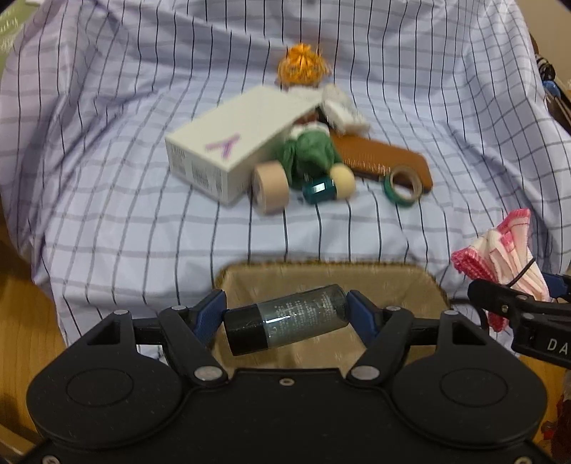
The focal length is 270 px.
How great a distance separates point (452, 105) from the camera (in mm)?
426

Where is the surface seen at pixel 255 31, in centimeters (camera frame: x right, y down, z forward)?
(-5.9, -36.2, 37.7)

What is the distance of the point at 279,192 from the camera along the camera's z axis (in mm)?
249

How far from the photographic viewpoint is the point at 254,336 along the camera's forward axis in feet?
0.422

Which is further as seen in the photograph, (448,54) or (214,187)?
(448,54)

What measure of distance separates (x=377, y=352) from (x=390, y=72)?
1.787 ft

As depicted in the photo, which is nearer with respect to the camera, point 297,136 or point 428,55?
point 297,136

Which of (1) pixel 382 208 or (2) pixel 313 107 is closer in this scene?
(1) pixel 382 208

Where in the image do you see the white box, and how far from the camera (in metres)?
(228, 146), 0.247 metres

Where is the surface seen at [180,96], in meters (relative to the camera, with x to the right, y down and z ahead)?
(-0.183, -0.232, 0.385)

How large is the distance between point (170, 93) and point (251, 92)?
17.5 cm

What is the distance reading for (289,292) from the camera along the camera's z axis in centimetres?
25.8

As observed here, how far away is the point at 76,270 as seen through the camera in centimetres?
21.6

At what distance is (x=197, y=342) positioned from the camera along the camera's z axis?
7.4 cm

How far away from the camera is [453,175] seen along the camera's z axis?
359mm

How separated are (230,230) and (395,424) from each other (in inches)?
9.09

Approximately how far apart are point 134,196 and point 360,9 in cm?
49.1

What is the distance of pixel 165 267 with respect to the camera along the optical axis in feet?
0.759
